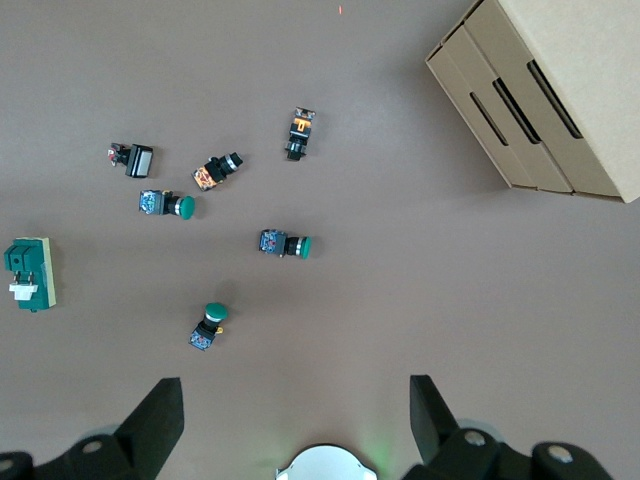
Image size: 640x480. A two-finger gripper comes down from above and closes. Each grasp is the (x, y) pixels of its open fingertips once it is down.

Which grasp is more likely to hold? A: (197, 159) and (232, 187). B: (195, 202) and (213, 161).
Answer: A

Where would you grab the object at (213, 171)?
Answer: [[209, 154], [231, 182]]

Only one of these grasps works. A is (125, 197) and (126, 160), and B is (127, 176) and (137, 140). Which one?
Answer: B

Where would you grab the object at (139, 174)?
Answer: [[131, 181], [132, 142]]

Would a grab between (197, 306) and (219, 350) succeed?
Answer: Yes

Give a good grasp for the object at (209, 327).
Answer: [[194, 314], [227, 337]]

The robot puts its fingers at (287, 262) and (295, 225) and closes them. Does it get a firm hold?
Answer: Yes

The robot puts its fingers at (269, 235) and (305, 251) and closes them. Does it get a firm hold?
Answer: No

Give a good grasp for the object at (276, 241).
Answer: [[284, 258], [288, 225]]

